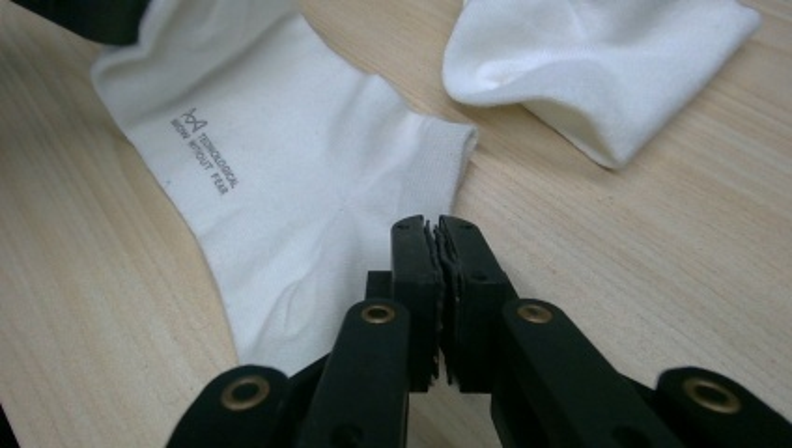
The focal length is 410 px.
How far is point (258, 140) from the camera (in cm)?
13.5
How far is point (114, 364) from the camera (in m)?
0.113
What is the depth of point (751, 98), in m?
0.135
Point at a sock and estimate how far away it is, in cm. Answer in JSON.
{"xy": [604, 62], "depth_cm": 13.7}
